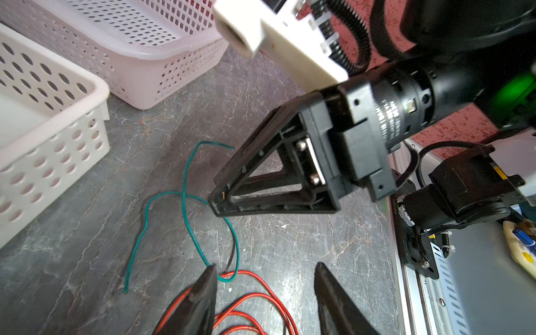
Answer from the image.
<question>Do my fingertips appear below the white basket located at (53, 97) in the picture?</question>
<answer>Yes.</answer>
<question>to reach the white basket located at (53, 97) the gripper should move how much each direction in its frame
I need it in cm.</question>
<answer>The displacement from the fingertips to the white basket located at (53, 97) in the end-effector frame is 19.9 centimeters to the left, 6.3 centimeters up and 12.2 centimeters forward.</answer>
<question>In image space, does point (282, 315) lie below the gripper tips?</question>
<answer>Yes.</answer>
